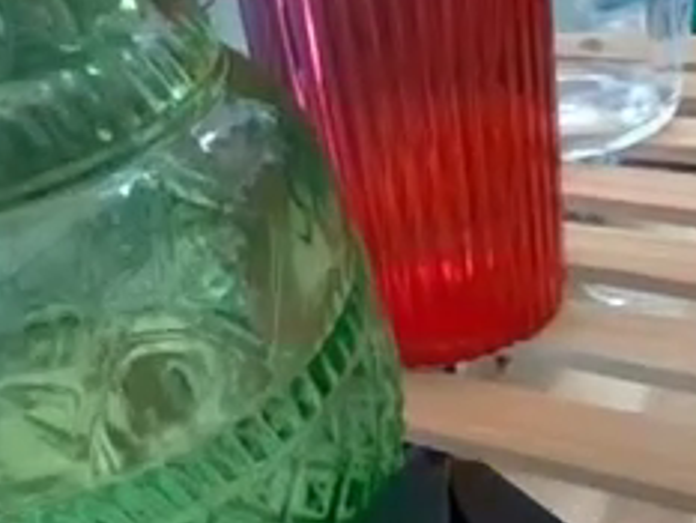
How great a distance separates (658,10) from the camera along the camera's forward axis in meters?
0.234

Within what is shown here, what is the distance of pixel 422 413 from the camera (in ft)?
0.536

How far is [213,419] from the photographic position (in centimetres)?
8.8

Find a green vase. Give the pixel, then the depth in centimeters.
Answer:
(34, 395), 8.2 centimeters

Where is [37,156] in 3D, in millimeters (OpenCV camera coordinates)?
(-26, -9, 81)

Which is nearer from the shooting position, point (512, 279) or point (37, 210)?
point (37, 210)

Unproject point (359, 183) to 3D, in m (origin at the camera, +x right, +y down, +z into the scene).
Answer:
(0.002, -0.012, 0.159)

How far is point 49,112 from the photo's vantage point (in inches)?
3.21

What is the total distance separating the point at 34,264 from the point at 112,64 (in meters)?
0.019

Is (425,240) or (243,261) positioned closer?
(243,261)

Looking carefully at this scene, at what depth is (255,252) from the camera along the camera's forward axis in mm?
92

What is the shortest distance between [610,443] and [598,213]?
0.074 metres

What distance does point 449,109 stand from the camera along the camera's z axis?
0.508 ft

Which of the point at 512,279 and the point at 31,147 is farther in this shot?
the point at 512,279

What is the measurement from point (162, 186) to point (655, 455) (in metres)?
0.096

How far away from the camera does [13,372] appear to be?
81 mm

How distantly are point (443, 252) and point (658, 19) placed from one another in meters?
0.108

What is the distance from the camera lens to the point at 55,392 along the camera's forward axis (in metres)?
0.082
